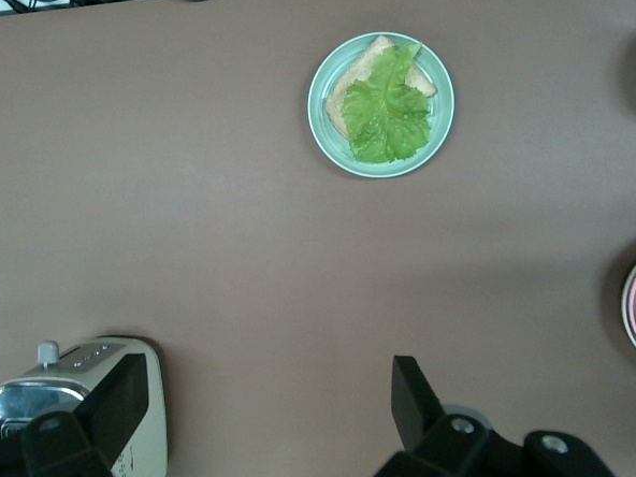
Q1. how far till the fingertips are even with the toaster at (x=63, y=379)
[inches] Roughly is fine. Answer in a sentence.
A1. In the gripper's forward direction, the gap from the tips to the toaster at (x=63, y=379) measures 12 inches.

Q2. Would you say the toaster at (x=63, y=379) is left or right of the gripper? Answer in a sentence.
A2. In this image, the toaster at (x=63, y=379) sits on the gripper's left.

